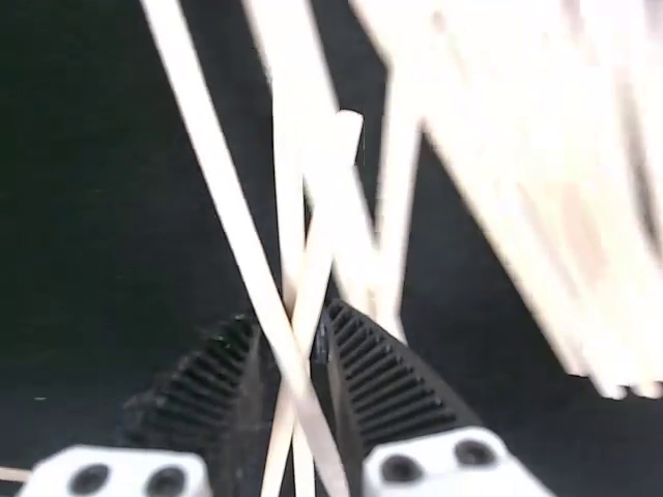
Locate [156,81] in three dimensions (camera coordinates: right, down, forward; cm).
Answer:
(-4.1, -3.9, 11.5)

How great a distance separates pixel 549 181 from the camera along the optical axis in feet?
0.422

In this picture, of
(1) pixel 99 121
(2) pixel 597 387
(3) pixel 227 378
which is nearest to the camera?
(3) pixel 227 378

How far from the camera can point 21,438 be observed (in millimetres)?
159

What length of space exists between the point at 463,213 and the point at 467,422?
0.209 feet

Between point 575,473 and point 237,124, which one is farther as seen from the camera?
point 575,473

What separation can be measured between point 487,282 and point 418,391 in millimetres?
60

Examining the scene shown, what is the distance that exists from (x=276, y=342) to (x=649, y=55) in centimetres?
11.8

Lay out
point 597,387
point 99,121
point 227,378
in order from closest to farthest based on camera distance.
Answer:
point 227,378 < point 99,121 < point 597,387

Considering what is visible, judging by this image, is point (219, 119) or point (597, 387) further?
point (597, 387)

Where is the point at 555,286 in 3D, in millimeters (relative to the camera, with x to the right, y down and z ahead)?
(69, 13, 142)

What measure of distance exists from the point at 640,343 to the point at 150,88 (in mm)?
164

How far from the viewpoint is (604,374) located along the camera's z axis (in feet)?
0.510

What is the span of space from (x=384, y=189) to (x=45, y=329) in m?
0.110

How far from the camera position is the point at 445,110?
0.121 m

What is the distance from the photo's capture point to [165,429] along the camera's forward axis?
0.085 meters

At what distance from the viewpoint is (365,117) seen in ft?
0.397

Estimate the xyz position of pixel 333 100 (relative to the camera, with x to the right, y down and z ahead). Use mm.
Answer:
(2, -36, 119)

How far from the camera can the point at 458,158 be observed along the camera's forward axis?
0.126 m

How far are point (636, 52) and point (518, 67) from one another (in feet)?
0.096

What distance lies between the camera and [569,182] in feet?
0.423

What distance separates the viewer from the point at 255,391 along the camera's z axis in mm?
105
